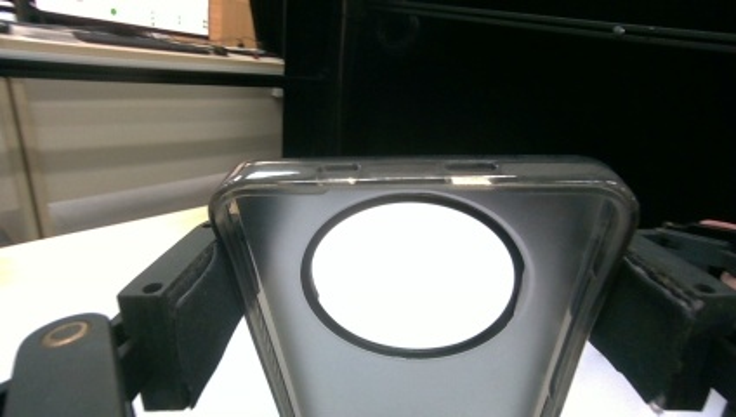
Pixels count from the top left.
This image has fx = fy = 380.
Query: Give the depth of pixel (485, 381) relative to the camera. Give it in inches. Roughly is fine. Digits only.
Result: 3
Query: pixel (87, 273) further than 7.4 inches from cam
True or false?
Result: True.
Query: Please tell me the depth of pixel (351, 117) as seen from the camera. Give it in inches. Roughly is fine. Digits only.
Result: 61
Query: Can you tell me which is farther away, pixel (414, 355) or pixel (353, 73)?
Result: pixel (353, 73)
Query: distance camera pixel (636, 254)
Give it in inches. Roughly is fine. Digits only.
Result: 3
